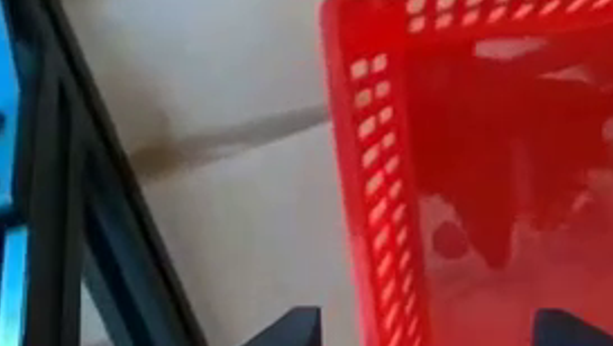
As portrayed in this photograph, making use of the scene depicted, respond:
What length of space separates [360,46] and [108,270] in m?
0.11

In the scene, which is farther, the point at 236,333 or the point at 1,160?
the point at 236,333

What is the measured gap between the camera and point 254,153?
0.761ft

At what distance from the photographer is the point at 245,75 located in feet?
0.74

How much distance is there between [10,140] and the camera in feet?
0.58

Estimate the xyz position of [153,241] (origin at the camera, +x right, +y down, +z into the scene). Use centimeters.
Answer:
(-4.8, 2.2, 23.7)

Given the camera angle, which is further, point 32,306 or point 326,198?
point 326,198

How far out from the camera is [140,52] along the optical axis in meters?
0.23

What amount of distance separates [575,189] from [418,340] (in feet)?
0.21

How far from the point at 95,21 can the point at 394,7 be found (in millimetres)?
102

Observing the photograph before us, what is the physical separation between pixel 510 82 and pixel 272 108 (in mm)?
72

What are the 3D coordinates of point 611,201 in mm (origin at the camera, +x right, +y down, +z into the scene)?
(92, 8, 212)

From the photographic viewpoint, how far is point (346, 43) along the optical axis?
0.17 meters

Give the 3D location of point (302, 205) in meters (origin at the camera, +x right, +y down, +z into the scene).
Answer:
(-0.001, 0.011, 0.233)

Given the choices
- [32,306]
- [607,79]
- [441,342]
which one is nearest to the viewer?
[32,306]

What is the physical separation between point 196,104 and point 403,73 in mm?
65

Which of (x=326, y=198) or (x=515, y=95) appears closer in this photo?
(x=515, y=95)

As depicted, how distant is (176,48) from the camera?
0.23 meters

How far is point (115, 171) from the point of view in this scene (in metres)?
0.24

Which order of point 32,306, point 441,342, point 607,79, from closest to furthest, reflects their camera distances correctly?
point 32,306 < point 607,79 < point 441,342

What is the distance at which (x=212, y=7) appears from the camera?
22.4cm

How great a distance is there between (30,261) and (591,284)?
6.25 inches

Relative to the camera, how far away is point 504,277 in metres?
0.22
